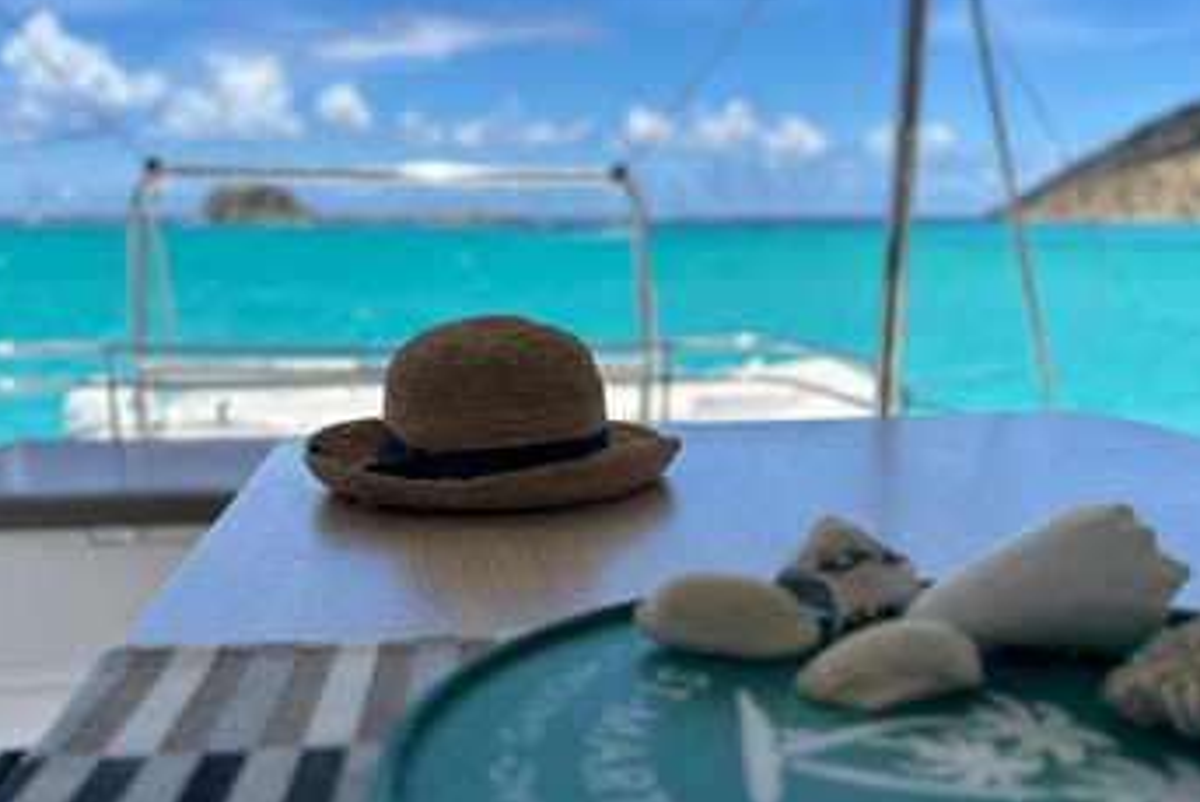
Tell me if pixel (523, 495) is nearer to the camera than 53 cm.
no

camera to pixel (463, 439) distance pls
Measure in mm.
1279 mm

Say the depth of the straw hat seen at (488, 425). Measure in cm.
128.1 cm

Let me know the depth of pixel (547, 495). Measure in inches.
49.8 in

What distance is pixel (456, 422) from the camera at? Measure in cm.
128.1 cm

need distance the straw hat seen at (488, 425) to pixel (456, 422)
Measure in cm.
2.6 cm

